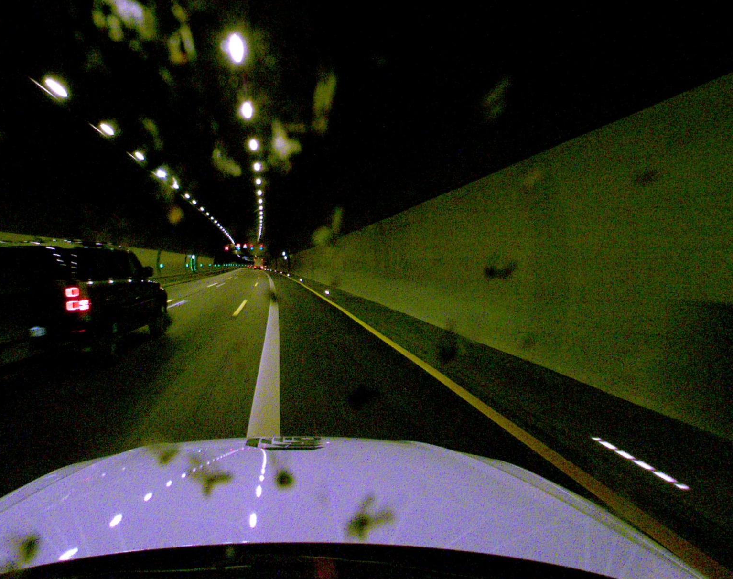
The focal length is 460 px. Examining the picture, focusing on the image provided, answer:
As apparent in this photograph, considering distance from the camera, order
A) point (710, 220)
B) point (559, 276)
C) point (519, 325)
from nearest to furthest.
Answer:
point (710, 220)
point (559, 276)
point (519, 325)

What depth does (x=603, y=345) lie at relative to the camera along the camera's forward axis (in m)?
6.17

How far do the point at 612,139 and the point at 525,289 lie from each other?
2.86 meters

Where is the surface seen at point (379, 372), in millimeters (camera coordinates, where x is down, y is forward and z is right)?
(1110, 6516, 111)

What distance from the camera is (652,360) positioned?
545 centimetres

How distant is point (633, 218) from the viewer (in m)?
5.75

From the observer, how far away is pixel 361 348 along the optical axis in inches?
326

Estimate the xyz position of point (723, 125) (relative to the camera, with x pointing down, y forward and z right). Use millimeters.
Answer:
(-1389, 4512, 2935)

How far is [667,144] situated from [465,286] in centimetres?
542

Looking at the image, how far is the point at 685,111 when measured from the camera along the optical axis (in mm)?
4758

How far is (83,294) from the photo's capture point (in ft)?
18.1

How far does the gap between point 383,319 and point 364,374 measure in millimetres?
5339

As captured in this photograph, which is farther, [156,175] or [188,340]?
[156,175]

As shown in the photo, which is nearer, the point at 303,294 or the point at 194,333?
the point at 194,333

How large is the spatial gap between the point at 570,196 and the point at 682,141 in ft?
5.83

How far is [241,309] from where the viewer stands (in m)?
14.8

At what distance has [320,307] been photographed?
51.1 feet

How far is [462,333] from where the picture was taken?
975cm

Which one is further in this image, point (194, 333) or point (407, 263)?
point (407, 263)

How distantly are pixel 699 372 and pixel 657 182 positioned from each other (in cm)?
185

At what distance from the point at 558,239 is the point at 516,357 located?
5.88 ft

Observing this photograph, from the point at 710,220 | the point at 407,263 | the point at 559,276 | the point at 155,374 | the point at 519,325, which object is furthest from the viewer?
the point at 407,263

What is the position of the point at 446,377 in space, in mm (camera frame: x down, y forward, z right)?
(1101, 6353, 948)
